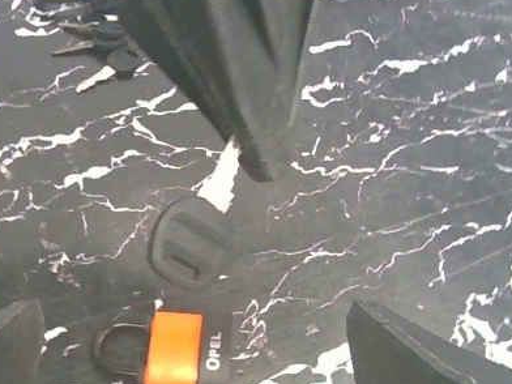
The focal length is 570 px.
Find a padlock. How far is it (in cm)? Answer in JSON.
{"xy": [183, 372], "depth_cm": 27.8}
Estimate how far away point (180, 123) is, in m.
0.386
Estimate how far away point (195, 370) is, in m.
0.279
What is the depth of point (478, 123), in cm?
41.6
